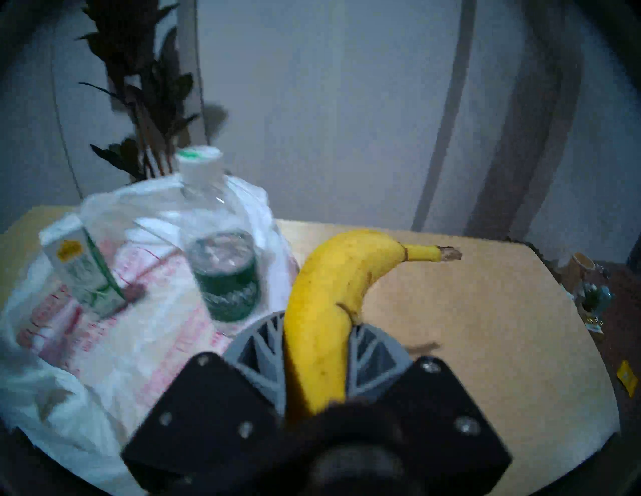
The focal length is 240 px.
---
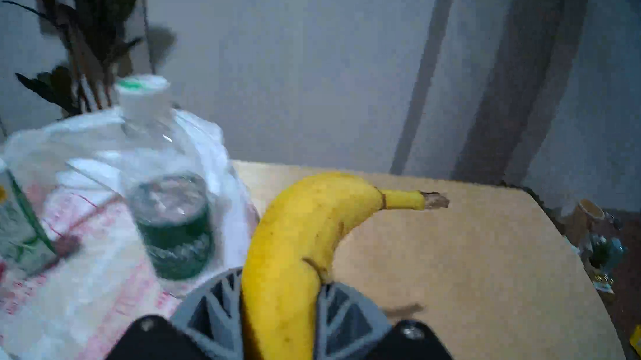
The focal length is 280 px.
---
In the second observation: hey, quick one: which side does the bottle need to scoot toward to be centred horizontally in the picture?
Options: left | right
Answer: right
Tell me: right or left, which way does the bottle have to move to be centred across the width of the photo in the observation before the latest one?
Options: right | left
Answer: right
